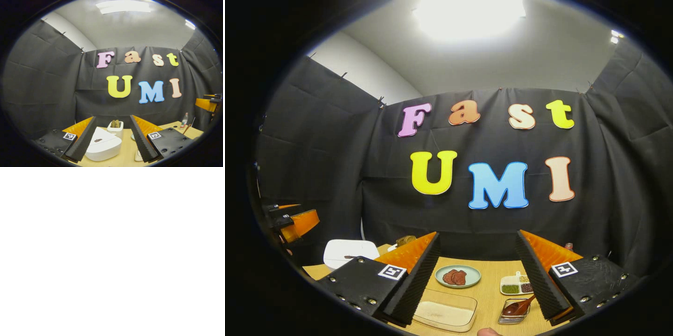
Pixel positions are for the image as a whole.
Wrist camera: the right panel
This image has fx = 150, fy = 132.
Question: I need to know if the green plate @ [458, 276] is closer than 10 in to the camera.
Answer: No.

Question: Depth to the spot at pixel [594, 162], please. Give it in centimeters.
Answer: About 59.0 cm.

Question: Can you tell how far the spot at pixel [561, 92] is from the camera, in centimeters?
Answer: Close to 85.0 cm.

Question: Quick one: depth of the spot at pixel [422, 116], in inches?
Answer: The spot at pixel [422, 116] sits about 44.2 in away.

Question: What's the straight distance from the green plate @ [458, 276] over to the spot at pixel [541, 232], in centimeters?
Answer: ~53.7 cm

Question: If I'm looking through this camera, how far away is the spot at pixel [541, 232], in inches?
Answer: About 26.0 in.

